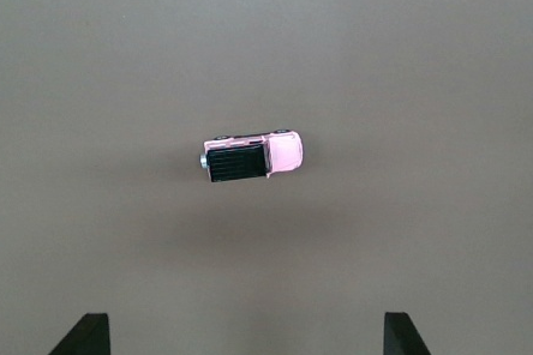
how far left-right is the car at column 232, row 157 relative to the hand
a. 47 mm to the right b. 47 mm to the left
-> b
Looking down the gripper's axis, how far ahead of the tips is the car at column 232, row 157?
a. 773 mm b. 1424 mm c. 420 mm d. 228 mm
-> c
